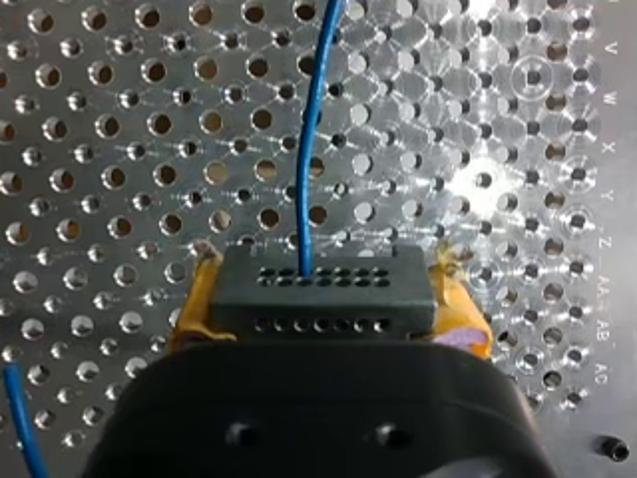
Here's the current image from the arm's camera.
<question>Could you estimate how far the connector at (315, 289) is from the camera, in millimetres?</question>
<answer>111 mm</answer>
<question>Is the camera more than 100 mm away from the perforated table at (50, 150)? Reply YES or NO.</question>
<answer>YES</answer>
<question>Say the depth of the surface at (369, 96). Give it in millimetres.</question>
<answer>253 mm</answer>
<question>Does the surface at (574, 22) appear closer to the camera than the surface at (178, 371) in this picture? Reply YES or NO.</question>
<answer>NO</answer>
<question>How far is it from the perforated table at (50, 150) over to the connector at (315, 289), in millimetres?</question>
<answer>176 mm</answer>
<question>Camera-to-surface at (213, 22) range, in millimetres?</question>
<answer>242 mm</answer>
